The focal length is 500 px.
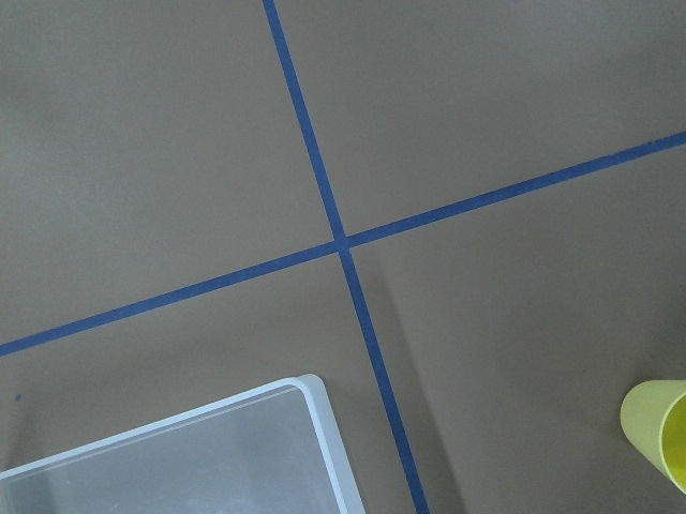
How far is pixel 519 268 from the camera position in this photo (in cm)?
41.0

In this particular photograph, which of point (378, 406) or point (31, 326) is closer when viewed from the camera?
point (378, 406)

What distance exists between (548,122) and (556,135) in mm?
13

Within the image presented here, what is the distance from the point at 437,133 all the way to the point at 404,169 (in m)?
0.042

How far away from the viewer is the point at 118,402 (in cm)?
43.6

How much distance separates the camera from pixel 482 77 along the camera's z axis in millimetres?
427

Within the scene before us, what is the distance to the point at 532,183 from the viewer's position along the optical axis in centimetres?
41.5

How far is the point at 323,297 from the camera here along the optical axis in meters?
0.425

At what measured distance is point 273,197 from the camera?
1.434ft

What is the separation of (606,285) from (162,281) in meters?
0.374

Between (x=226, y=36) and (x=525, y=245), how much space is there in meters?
0.324

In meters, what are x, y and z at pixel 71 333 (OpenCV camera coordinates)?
(-0.244, 0.066, 0.446)

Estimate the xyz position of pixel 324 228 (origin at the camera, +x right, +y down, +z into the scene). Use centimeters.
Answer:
(-1.7, -2.7, 43.0)

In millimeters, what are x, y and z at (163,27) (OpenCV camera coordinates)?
(-167, -216, 462)

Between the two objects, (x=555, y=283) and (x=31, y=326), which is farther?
(x=31, y=326)

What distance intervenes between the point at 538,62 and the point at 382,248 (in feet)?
0.678

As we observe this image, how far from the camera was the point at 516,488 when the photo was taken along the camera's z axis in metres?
0.395

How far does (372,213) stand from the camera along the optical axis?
0.427m

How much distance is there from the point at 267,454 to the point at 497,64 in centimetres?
38.4

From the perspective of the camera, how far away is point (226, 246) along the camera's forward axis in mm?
438

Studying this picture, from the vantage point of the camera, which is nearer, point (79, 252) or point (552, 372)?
point (552, 372)
